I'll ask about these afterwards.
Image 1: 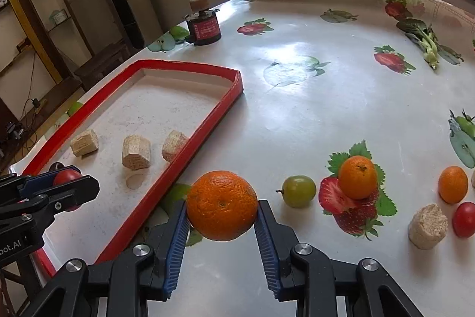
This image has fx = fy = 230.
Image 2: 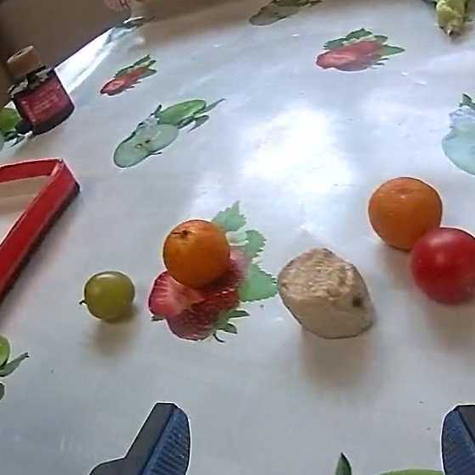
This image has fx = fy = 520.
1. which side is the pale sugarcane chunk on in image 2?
right
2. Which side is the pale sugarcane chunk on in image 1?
left
